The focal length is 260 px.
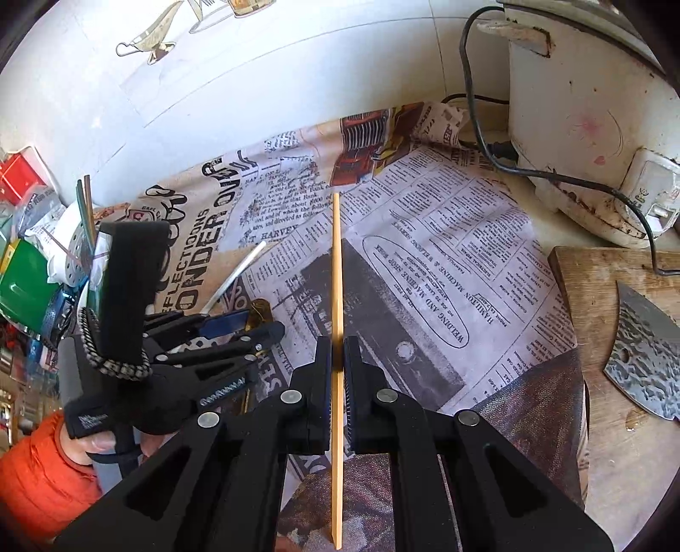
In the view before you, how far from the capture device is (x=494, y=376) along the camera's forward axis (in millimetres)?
149

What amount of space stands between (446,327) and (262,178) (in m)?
0.33

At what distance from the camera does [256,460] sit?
0.167 ft

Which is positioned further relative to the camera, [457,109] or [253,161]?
[253,161]

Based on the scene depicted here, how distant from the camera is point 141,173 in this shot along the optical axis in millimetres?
367

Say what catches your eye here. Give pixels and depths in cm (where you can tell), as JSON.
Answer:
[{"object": "wooden board", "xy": [604, 348]}, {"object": "tan chopstick", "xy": [337, 276]}, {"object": "cleaver", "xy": [646, 353]}, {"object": "spoon", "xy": [259, 312], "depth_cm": 22.9}, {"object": "white utensil holder", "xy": [79, 259]}, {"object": "white rice cooker", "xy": [587, 111]}]

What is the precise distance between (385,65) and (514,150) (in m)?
0.18

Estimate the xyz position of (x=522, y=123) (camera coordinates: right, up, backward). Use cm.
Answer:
(18.6, 15.3, -17.1)

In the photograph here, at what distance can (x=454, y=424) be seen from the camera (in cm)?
6.2

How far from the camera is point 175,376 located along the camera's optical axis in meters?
0.11

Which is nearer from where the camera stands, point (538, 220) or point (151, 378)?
point (151, 378)

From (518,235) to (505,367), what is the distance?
120 millimetres

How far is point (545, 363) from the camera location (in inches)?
5.24

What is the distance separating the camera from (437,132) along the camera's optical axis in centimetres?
25.4

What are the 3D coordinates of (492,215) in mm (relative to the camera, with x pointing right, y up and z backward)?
(153, 63, -212)

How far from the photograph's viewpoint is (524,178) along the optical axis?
0.727 ft

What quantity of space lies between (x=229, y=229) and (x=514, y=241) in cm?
32.8

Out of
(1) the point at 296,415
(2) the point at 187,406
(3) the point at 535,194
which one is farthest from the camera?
(3) the point at 535,194
